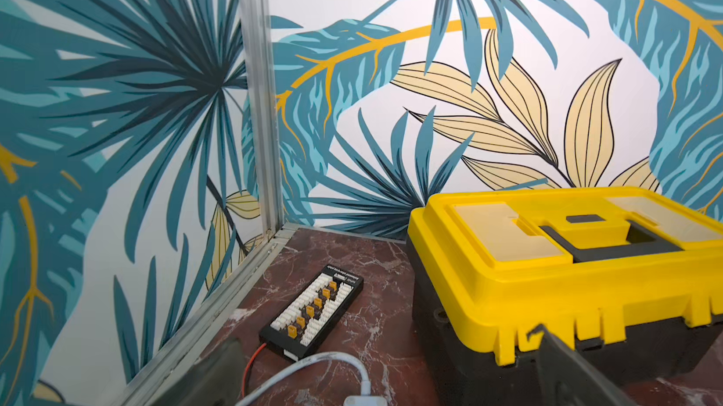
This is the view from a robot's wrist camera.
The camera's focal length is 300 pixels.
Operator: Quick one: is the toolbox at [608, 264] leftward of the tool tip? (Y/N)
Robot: N
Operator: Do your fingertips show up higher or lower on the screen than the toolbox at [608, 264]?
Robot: lower
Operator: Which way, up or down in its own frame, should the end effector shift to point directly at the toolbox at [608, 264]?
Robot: down
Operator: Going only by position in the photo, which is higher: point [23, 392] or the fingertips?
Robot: the fingertips
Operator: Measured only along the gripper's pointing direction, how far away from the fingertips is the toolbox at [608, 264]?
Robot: 13.1cm
